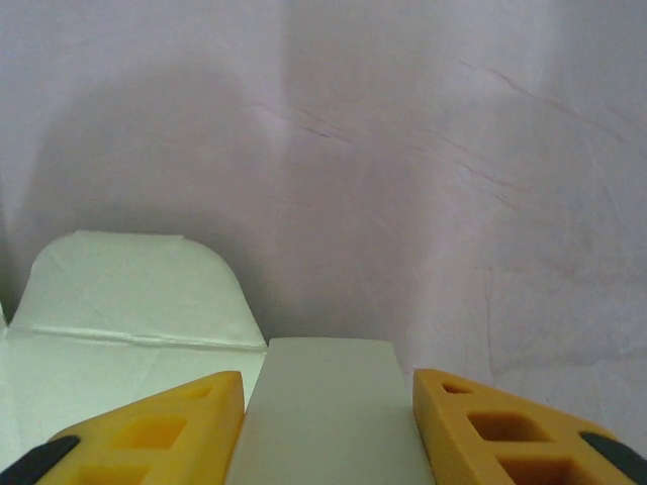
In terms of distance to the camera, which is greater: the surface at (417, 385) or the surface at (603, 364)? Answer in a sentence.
Between the surface at (417, 385) and the surface at (603, 364), the one lying at greater depth is the surface at (603, 364).
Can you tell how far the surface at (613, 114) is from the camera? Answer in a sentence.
The distance from the camera to the surface at (613, 114) is 14 centimetres.
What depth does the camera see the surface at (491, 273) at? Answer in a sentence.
The z-distance from the camera to the surface at (491, 273) is 15 centimetres.
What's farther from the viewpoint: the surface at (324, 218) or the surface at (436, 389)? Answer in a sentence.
Of the surface at (324, 218) and the surface at (436, 389), the more distant from the viewpoint is the surface at (324, 218).
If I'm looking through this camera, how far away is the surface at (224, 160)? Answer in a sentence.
The surface at (224, 160) lies at roughly 14 centimetres from the camera.
